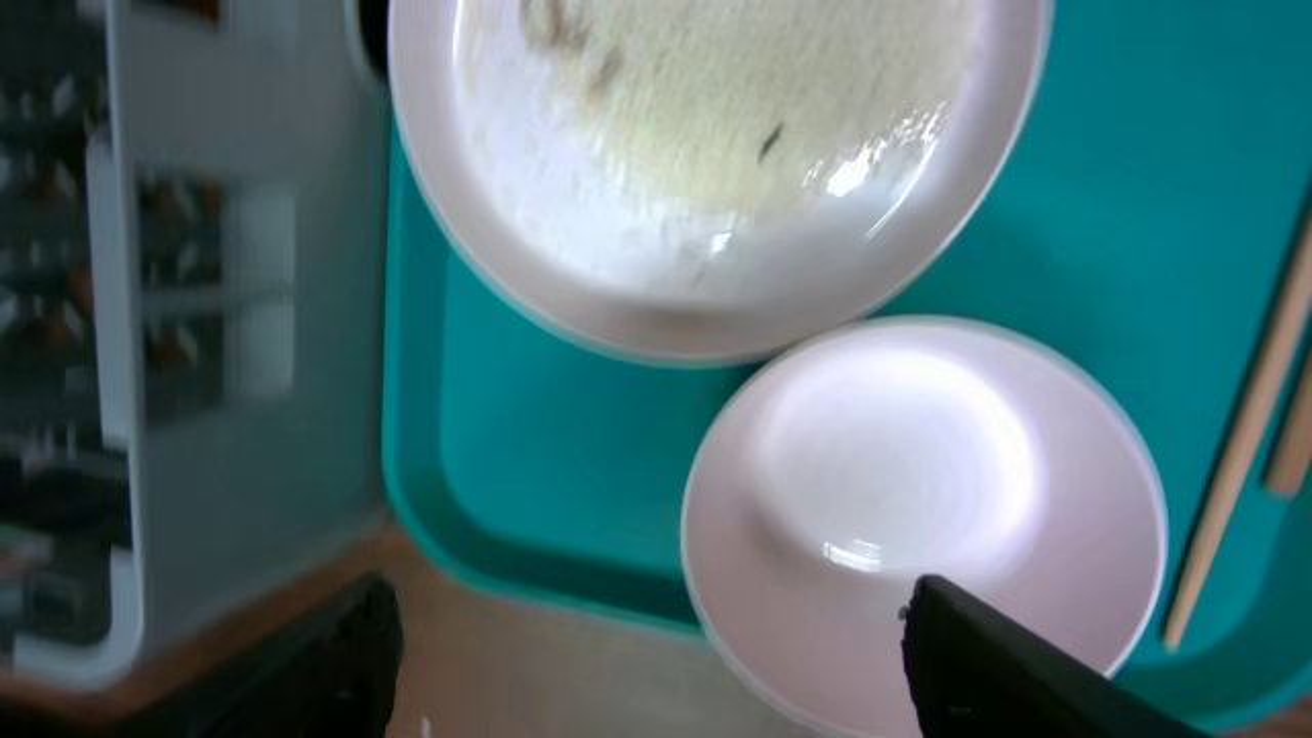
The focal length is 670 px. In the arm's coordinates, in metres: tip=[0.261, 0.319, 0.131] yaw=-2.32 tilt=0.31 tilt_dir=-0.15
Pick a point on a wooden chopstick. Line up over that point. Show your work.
Wooden chopstick: at (1296, 290)
Where the gripper would land: (711, 437)
Error right in the picture ≈ 0.159 m
Error up in the picture ≈ 0.042 m
Picture right, in the arm's axes = (cos(yaw), sin(yaw)) = (cos(-2.32), sin(-2.32)) = (-0.681, -0.732)
Picture up, in the arm's axes = (-sin(yaw), cos(yaw)) = (0.732, -0.681)
Move = error right × picture right + error up × picture up = 0.159 × (-0.681, -0.732) + 0.042 × (0.732, -0.681) = (-0.078, -0.145) m
Goal = tip + move = (0.261, 0.319) + (-0.078, -0.145) = (0.183, 0.174) m
Length of the move = √((-0.078)² + (-0.145)²) = 0.165 m
Lined up before the move (within 0.02 m)? 0.165 ≥ 0.02, so no
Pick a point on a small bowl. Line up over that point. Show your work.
Small bowl: at (923, 449)
Where the gripper would land: (711, 437)
Error right in the picture ≈ 0.062 m
Error up in the picture ≈ -0.008 m
Picture right, in the arm's axes = (cos(yaw), sin(yaw)) = (cos(-2.32), sin(-2.32)) = (-0.681, -0.732)
Picture up, in the arm's axes = (-sin(yaw), cos(yaw)) = (0.732, -0.681)
Move = error right × picture right + error up × picture up = 0.062 × (-0.681, -0.732) + (-0.008) × (0.732, -0.681) = (-0.048, -0.040) m
Goal = tip + move = (0.261, 0.319) + (-0.048, -0.040) = (0.213, 0.279) m
Length of the move = √((-0.048)² + (-0.040)²) = 0.062 m
Lined up before the move (within 0.02 m)? 0.062 ≥ 0.02, so no
